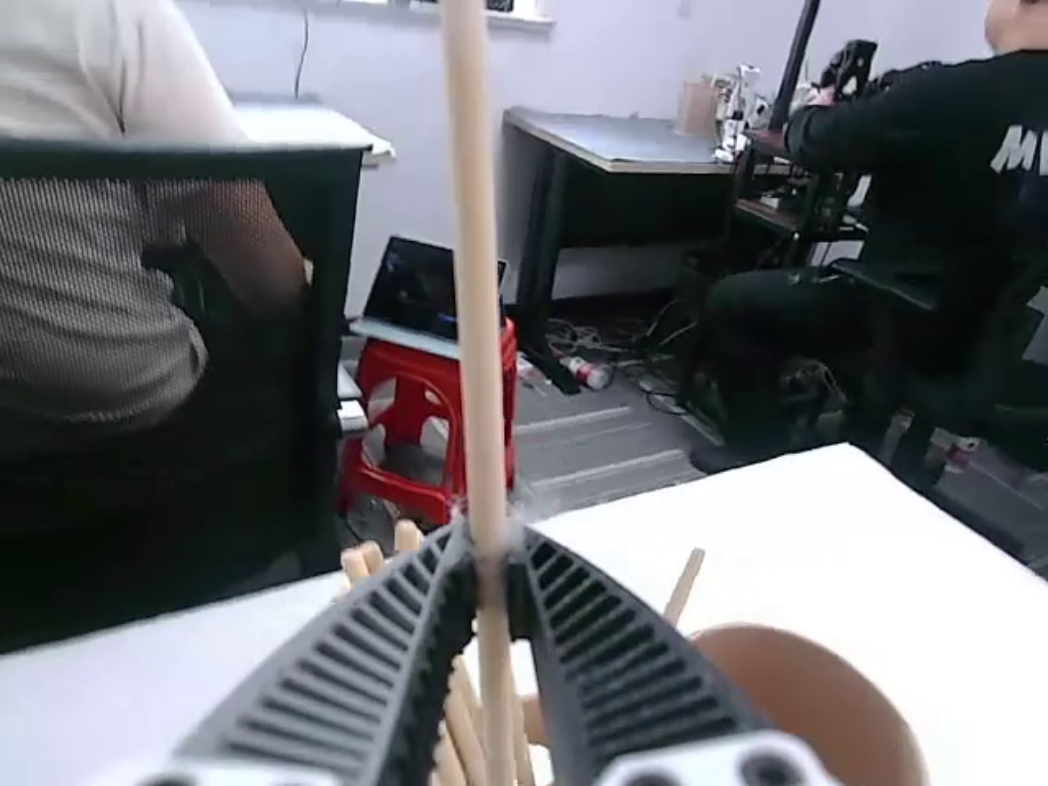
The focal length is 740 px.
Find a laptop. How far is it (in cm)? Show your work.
Location: (410, 311)
Endpoints: (403, 346), (429, 245)
Apparent size = √((429 - 403)² + (346 - 245)²) = 104 px
Actual size ≈ 20.4 cm
Distance from the camera = focal length · actual size / apparent size = 740 · 20.4 / 104 = 145.2 cm
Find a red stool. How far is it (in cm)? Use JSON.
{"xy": [438, 380], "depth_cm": 140.4}
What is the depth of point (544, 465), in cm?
183.2
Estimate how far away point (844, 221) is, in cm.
180.9
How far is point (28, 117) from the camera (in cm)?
54.4
